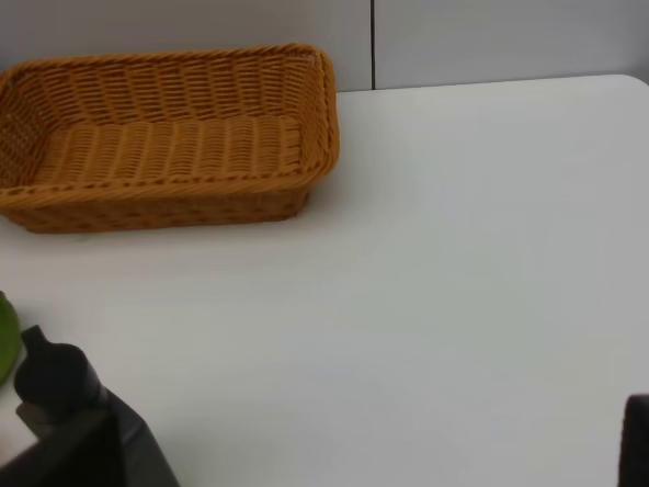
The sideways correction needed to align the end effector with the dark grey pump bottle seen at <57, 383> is 12.1 centimeters left.
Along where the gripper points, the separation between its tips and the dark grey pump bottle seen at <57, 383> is 13.2 centimeters.
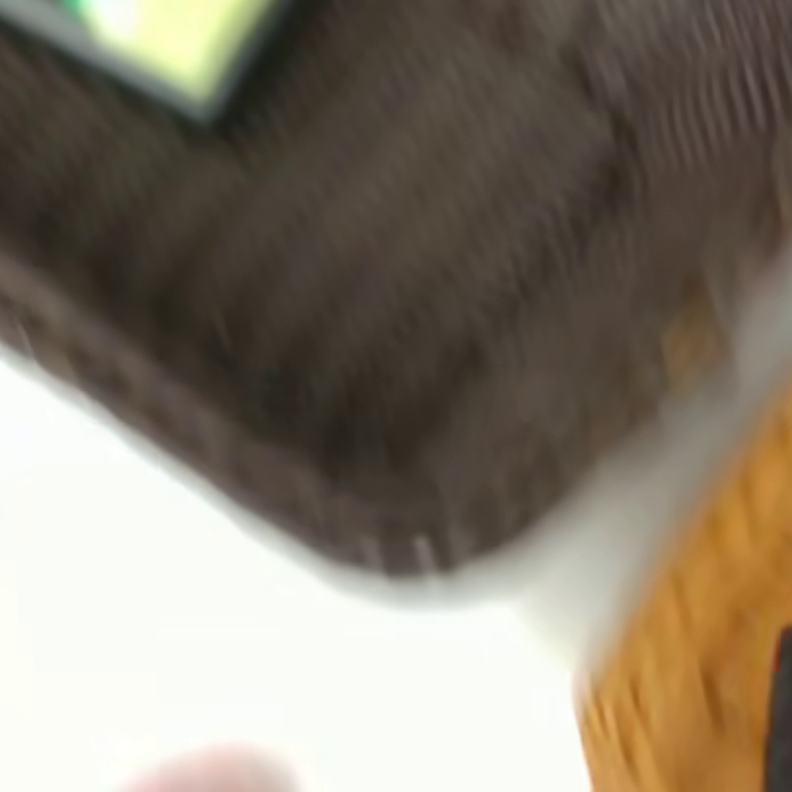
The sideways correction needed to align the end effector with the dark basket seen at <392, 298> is 2.8 centimeters right.
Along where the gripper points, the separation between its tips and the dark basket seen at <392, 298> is 21.7 centimeters.
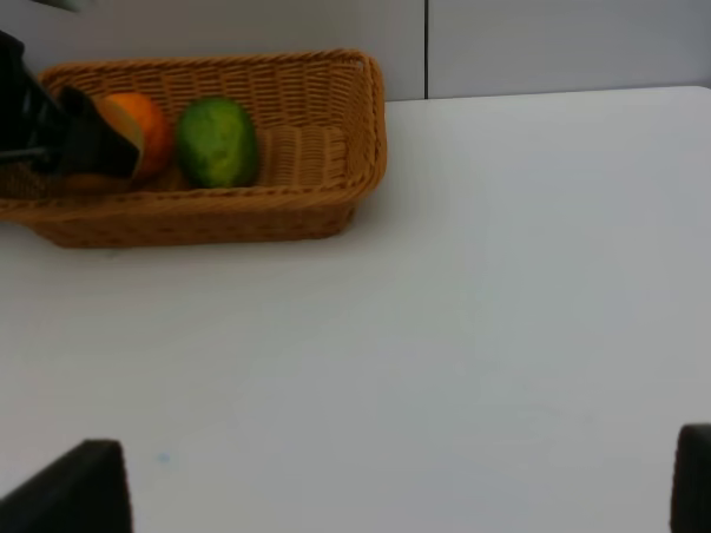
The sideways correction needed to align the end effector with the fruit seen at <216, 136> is 11.9 centimeters left.
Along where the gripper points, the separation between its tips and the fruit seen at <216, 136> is 42.7 centimeters.
